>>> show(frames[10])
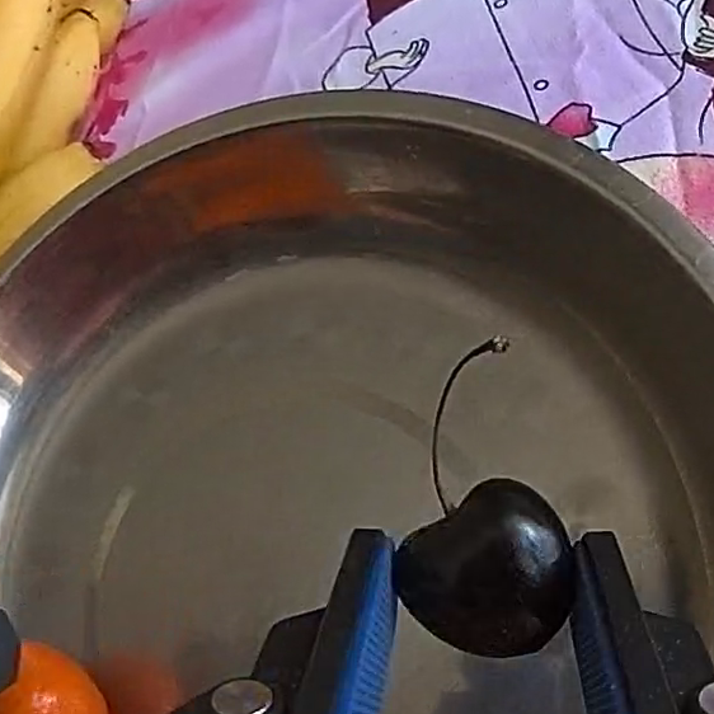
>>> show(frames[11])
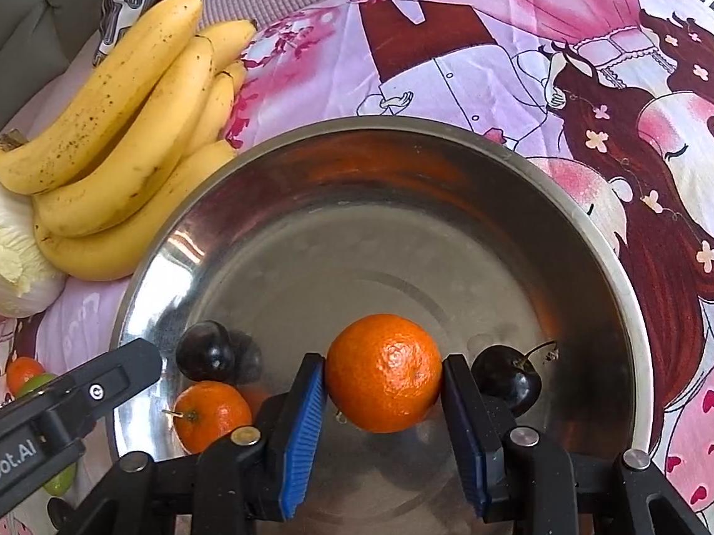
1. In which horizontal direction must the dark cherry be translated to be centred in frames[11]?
left
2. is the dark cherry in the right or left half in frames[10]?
right
